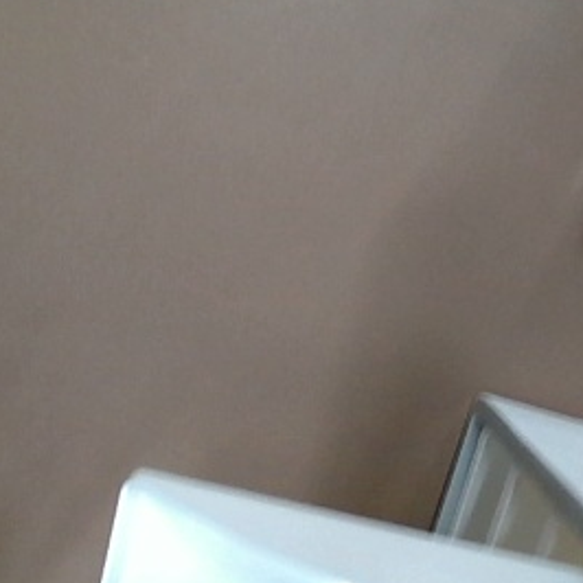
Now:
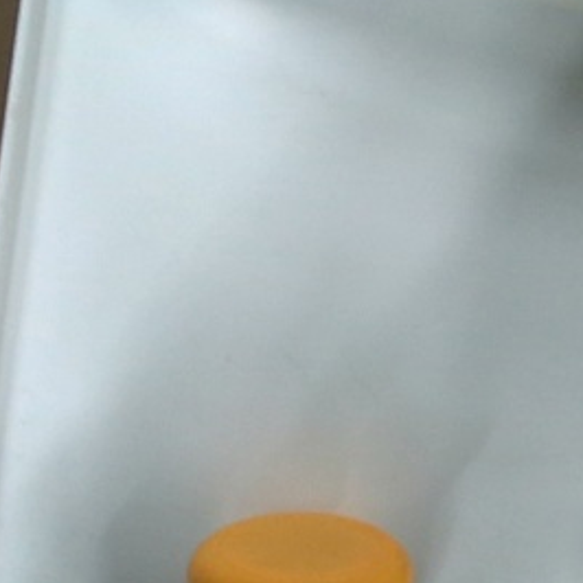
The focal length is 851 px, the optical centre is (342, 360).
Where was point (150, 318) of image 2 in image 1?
out of view
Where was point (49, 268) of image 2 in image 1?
out of view
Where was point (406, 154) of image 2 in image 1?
out of view
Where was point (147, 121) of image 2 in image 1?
out of view
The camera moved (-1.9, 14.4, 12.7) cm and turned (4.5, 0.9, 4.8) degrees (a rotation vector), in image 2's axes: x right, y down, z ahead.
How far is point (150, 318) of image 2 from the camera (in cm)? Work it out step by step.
Same point in image 1: out of view, so can't triangulate
Depth: about 15.4 cm
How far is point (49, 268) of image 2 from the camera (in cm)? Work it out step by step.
Same point in image 1: out of view, so can't triangulate
Depth: about 15.1 cm
